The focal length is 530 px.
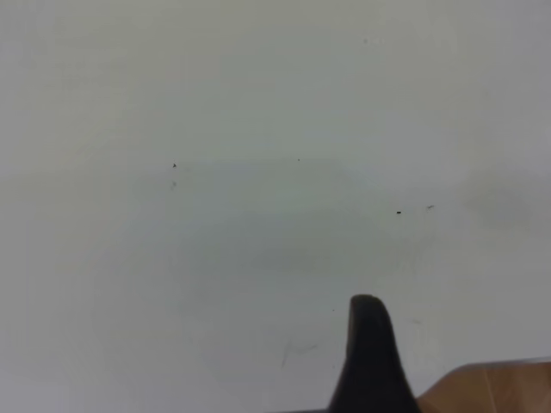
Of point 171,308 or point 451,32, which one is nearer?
point 171,308

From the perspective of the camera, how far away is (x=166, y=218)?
18.75 inches

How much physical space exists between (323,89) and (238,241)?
0.183 m

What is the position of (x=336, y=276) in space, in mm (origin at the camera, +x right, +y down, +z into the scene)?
(46, 54, 445)

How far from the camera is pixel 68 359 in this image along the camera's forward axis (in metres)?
0.426

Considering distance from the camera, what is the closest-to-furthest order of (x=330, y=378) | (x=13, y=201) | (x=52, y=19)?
(x=330, y=378), (x=13, y=201), (x=52, y=19)

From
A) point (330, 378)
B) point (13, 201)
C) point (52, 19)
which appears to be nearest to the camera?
point (330, 378)

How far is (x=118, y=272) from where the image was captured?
1.496ft

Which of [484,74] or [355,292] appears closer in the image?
[355,292]

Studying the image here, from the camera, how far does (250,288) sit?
0.444 metres

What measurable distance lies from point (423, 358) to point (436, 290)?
0.058 m

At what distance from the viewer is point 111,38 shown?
1.885 feet

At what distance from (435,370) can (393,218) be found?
0.131 meters

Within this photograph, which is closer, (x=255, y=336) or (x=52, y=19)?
(x=255, y=336)

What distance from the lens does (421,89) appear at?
52.6cm

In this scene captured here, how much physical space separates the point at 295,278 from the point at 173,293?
10.4 cm

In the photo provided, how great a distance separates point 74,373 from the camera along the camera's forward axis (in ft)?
1.379

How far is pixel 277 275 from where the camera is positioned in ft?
1.469

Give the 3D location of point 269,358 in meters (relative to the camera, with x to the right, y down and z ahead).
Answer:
(-0.010, 0.115, 0.418)

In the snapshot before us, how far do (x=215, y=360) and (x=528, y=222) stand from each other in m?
0.289

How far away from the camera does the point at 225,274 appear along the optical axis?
17.75 inches

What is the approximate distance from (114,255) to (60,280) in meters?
0.048

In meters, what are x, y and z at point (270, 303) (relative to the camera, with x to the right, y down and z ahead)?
(-0.009, 0.075, 0.437)
